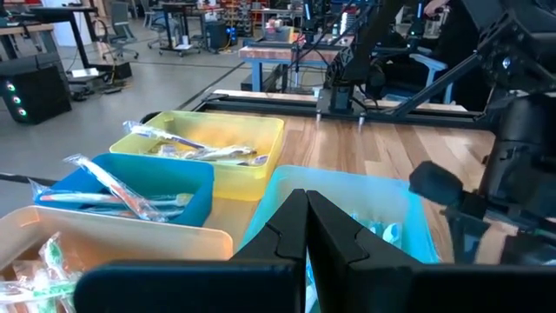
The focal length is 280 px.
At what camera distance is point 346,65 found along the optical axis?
639 mm

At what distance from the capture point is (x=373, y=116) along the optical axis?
731mm

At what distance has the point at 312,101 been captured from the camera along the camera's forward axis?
833 millimetres

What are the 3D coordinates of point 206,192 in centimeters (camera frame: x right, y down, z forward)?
(-10.3, 4.7, 39.3)

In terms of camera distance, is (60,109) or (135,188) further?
(60,109)

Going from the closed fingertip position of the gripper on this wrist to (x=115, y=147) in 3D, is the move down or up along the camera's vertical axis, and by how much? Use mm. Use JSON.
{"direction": "up", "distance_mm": 38}

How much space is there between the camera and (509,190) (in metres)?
0.263

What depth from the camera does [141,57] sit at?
535.9 cm

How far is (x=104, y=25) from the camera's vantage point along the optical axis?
15.382 feet

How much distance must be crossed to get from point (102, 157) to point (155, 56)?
19.019 ft

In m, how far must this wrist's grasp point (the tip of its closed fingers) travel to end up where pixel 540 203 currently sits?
0.254

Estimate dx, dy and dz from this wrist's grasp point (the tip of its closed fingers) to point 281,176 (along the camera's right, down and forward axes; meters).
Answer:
(-0.007, 0.006, 0.293)

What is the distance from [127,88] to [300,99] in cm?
404.9

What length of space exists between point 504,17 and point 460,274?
1.231 feet

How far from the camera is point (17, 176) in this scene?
208.4 centimetres

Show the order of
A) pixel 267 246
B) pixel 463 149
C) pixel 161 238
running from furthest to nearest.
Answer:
pixel 463 149
pixel 161 238
pixel 267 246

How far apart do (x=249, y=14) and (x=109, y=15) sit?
7.818 feet

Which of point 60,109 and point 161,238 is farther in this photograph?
point 60,109

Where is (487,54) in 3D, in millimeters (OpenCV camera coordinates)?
(225, -113, 301)

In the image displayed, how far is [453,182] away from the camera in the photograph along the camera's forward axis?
285 millimetres

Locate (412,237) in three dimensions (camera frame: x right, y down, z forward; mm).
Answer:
(163, 97, 344)

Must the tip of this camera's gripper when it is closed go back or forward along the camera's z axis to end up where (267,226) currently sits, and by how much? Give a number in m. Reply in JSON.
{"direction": "back", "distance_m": 0.034}

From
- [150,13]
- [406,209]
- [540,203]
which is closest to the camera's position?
[540,203]

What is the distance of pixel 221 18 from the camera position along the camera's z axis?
17.114ft

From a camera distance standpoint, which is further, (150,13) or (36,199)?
(150,13)

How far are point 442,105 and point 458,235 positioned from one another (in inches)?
25.49

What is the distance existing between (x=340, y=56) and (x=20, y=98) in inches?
147.00
